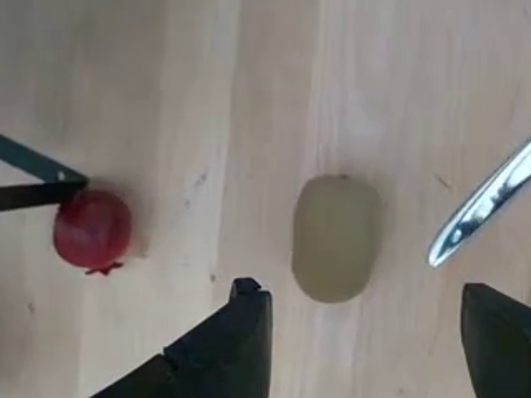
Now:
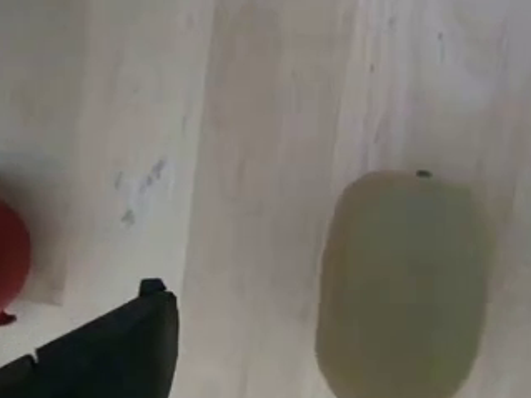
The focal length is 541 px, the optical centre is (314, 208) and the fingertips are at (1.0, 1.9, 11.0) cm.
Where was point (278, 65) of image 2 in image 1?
[270, 116]
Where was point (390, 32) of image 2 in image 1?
[329, 98]
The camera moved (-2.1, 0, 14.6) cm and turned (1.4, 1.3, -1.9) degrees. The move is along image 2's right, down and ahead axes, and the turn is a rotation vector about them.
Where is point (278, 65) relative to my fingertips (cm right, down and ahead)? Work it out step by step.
Same point in image 1: (270, 116)
Lens distortion: small
With the camera's turn undone = (270, 116) rotated by (-1.4, -1.3, 1.9) degrees = (261, 128)
Shift in y = 128 − 65 = 63 px
Pixels from centre = 128 − 208 = -80 px
Depth = (focal length × move down − pixels from centre × move ahead) ÷ shift = (541 × 0 − (-80) × 14.6) ÷ 63 = (0 − (-1168)) ÷ 63 = 1168 ÷ 63 = 18.5 cm
Right of the camera = (x − centre x) × depth ÷ focal length = (278 − 314) × 18.5 ÷ 541 = -1.2 cm
Down from the camera = (y − centre y) × depth ÷ focal length = (65 − 208) × 18.5 ÷ 541 = -4.9 cm
Offset = (right, down, depth) − fingertips = (-1.2, -4.9, 18.5) − (1.0, 1.9, 11.0) = (-2.2, -6.8, 7.5) cm
Is that point where the fingertips would close? no
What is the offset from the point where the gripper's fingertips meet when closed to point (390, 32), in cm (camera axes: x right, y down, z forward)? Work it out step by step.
Same point in image 1: (329, 98)
Lens distortion: small
With the camera's turn undone = (329, 98) rotated by (-1.4, -1.3, 1.9) degrees = (320, 112)
Shift in y = 112 − 32 = 80 px
Pixels from centre = 112 − 208 = -96 px
Depth = (focal length × move down − pixels from centre × move ahead) ÷ shift = (541 × 0 − (-96) × 14.6) ÷ 80 = (0 − (-1401.6)) ÷ 80 = 1401.6 ÷ 80 = 17.5 cm
Right of the camera = (x − centre x) × depth ÷ focal length = (390 − 314) × 17.5 ÷ 541 = 2.5 cm
Down from the camera = (y − centre y) × depth ÷ focal length = (32 − 208) × 17.5 ÷ 541 = -5.7 cm
Offset = (right, down, depth) − fingertips = (2.5, -5.7, 17.5) − (1.0, 1.9, 11.0) = (1.5, -7.6, 6.5) cm
Is that point where the fingertips would close? no
